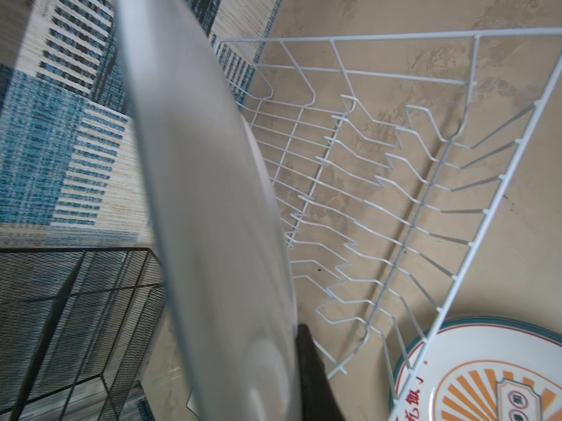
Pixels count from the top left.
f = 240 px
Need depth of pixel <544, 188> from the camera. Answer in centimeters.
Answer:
Roughly 22.8 centimeters from the viewpoint.
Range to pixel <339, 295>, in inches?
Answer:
About 13.4 inches.
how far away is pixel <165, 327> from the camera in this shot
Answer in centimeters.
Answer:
Close to 59.7 centimeters.
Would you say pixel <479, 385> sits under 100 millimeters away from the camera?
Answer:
Nope
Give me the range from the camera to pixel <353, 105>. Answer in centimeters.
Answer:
Close to 36.2 centimeters.
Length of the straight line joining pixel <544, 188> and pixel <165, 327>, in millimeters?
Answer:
Best guess: 721 millimeters.
